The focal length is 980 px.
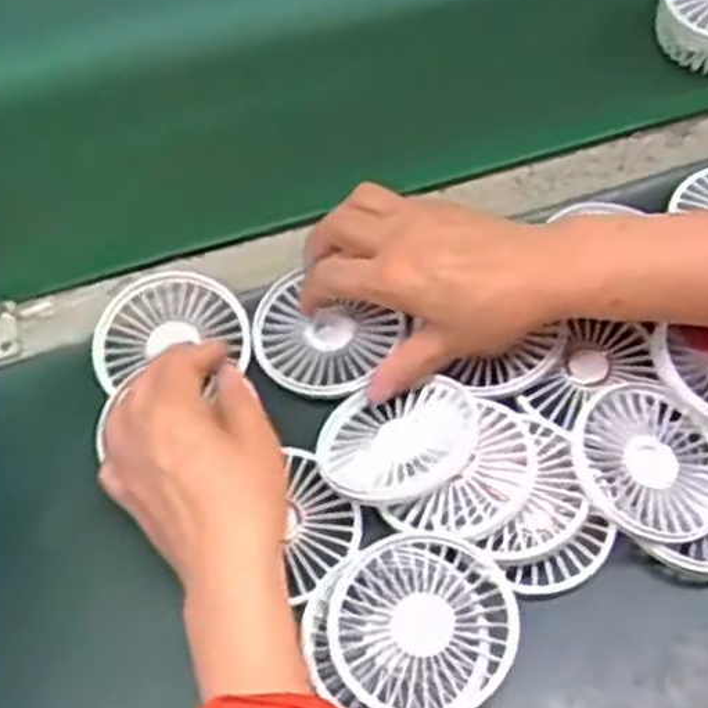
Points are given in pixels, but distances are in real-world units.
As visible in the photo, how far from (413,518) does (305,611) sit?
7.2 centimetres

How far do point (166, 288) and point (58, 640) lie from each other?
210mm

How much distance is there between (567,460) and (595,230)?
0.386ft

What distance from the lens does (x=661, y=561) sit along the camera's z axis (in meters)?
0.498

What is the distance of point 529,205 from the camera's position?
0.617 meters

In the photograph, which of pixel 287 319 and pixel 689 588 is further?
pixel 287 319

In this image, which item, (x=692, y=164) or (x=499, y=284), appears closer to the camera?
(x=499, y=284)

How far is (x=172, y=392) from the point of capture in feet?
1.544

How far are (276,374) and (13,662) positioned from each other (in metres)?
0.209

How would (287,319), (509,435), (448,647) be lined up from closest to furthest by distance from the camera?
(448,647)
(509,435)
(287,319)

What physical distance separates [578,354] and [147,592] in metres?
0.278

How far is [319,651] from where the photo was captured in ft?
1.560

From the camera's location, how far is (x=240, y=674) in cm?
42.3

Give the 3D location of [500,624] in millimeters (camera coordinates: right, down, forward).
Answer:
(70, 129, 461)

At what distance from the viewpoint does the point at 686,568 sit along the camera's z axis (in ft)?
1.614

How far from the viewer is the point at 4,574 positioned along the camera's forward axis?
538mm

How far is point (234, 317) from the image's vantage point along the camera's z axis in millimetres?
569

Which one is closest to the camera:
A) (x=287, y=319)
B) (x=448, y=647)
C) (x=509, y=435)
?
(x=448, y=647)

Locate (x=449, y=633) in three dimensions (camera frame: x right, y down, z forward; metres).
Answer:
(0.045, 0.133, 0.459)

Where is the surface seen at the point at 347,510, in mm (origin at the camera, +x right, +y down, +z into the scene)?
(-4, 82, 506)

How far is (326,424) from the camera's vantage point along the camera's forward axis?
0.542m

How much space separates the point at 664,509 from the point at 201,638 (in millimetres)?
244

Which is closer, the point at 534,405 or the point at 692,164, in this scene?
the point at 534,405
